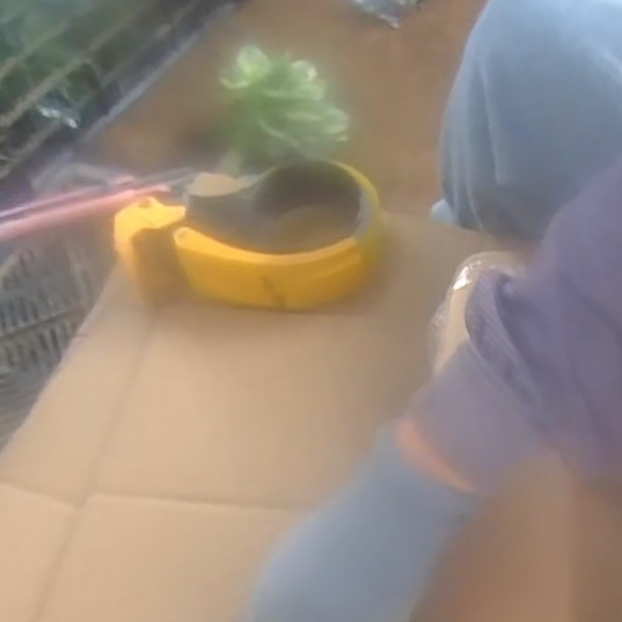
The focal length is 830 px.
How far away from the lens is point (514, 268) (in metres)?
0.48

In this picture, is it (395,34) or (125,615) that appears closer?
(125,615)

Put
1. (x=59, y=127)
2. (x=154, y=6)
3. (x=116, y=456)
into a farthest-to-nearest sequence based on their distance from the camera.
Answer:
(x=154, y=6) > (x=59, y=127) > (x=116, y=456)

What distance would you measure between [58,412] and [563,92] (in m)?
0.37

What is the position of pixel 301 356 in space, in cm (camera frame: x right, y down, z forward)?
(-0.3, 2.8, 58.2)

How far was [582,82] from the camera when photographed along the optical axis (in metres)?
0.43

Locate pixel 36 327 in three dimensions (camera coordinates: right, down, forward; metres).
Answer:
(-0.208, 0.006, 0.708)

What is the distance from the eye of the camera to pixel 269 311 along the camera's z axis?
1.992 feet

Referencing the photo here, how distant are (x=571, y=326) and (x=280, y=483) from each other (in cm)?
25.2

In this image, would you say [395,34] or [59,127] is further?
[395,34]

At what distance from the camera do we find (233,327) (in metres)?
0.60

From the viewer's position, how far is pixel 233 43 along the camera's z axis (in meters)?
1.27

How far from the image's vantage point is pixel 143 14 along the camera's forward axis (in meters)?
1.20

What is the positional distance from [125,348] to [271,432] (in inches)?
4.72

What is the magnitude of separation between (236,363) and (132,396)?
0.07 meters

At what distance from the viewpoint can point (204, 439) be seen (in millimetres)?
542

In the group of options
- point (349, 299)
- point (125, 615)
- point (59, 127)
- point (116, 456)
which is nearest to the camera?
point (125, 615)

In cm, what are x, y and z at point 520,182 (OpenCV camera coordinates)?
(12.4, -7.6, 47.4)

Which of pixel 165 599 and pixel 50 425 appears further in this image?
pixel 50 425

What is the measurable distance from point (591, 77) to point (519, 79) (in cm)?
4.2

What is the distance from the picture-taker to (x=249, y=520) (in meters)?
0.51

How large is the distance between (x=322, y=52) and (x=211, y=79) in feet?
0.66

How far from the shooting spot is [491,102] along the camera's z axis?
46.5cm
